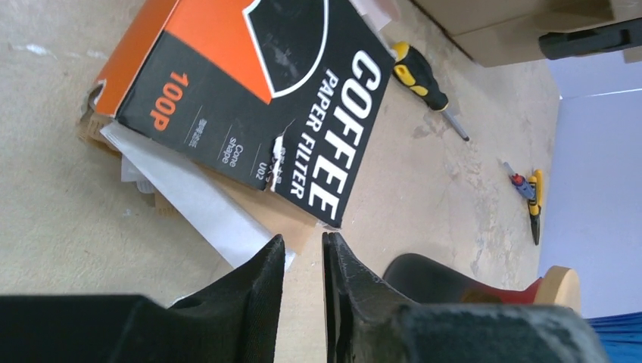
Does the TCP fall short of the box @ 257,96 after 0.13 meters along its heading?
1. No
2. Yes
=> 1
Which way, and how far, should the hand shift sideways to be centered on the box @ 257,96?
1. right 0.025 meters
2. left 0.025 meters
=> 2
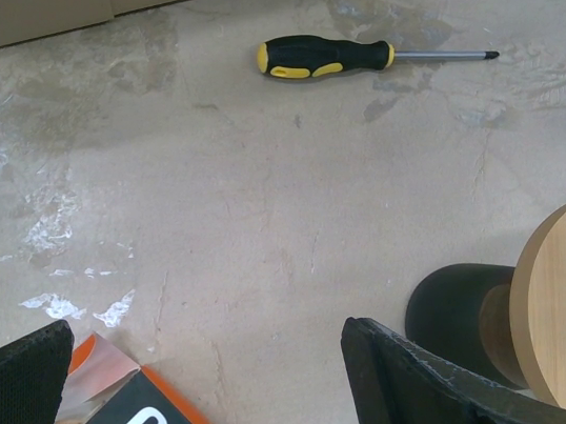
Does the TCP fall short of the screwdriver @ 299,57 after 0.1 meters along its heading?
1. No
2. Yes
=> 2
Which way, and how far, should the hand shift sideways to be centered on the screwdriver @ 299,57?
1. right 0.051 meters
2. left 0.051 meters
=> 1
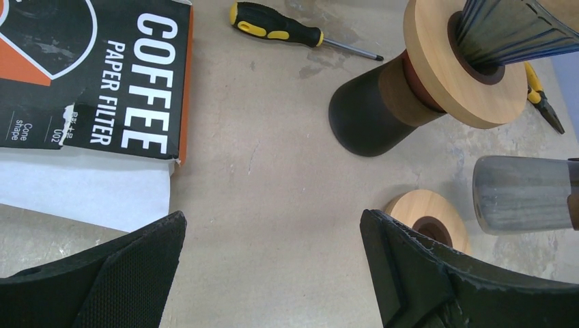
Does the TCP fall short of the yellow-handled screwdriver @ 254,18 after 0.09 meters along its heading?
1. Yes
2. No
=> 1
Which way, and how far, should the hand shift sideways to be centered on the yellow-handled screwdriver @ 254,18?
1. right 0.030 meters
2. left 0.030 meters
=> 2
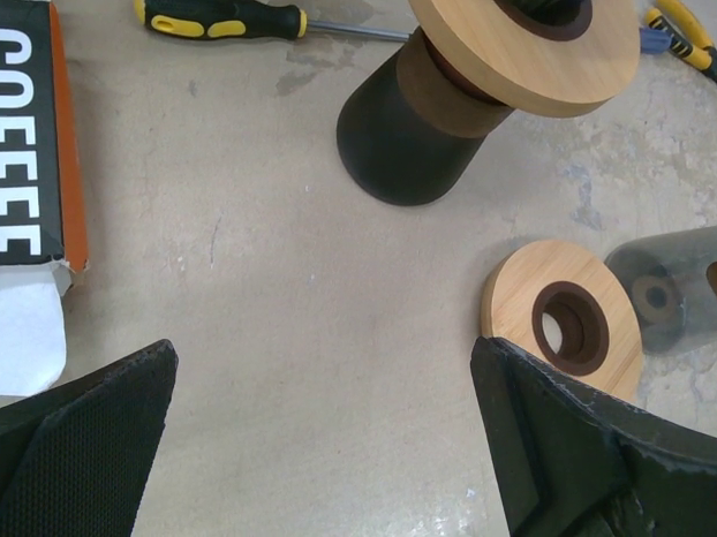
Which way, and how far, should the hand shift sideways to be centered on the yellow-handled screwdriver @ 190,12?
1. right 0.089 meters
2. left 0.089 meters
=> 2
